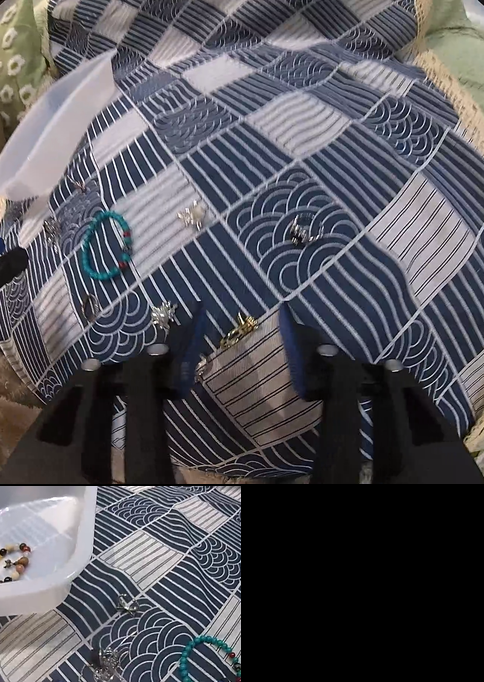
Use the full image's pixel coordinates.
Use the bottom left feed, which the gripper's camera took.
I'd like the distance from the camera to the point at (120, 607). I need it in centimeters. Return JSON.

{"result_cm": 20.7}

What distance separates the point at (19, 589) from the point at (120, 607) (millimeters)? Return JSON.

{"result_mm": 99}

